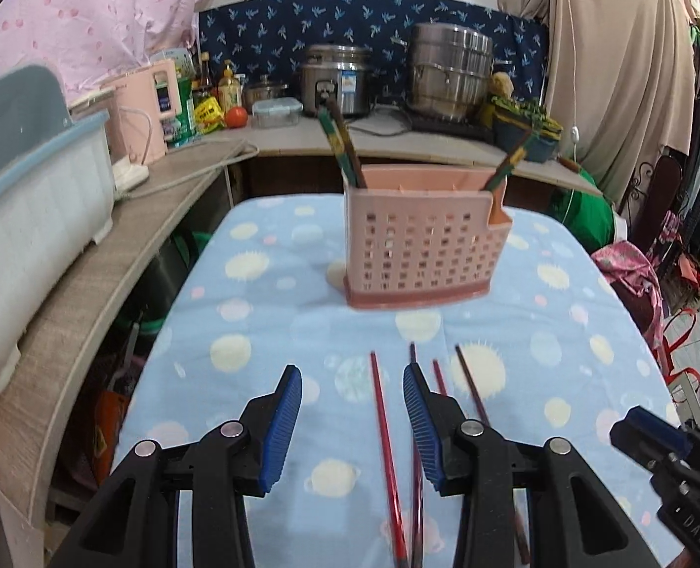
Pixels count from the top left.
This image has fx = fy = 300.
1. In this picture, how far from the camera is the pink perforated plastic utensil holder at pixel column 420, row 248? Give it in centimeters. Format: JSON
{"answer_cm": 29.3}
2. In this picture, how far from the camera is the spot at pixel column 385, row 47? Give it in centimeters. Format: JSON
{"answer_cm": 91.8}
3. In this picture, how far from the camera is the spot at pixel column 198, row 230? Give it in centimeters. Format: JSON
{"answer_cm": 75.5}
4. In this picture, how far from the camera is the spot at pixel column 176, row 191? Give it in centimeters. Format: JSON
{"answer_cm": 43.9}
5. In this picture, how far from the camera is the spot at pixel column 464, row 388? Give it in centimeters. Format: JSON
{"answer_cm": 26.9}
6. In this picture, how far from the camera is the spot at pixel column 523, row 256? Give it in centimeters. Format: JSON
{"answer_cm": 42.9}
